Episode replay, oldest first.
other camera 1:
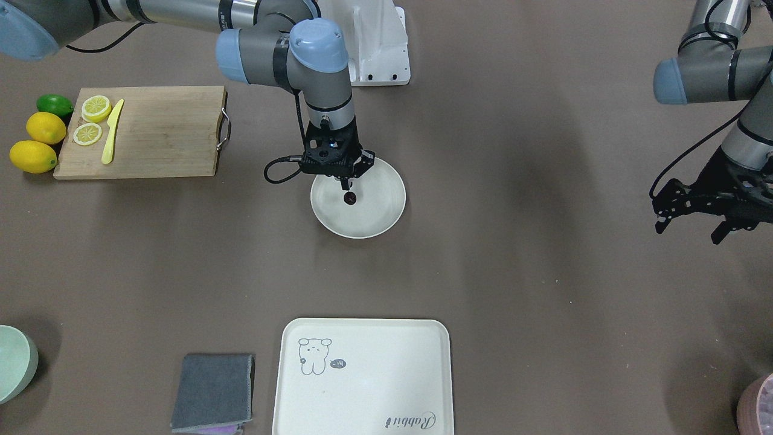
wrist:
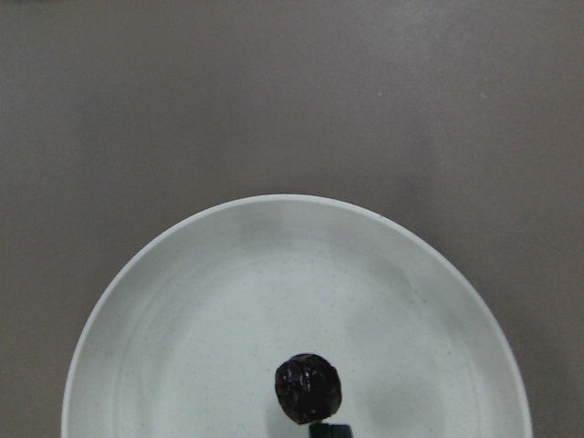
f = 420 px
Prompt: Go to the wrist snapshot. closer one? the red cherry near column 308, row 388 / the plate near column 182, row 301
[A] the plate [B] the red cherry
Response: B

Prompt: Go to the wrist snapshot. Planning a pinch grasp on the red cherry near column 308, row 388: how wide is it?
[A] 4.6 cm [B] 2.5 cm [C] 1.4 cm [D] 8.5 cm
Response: B

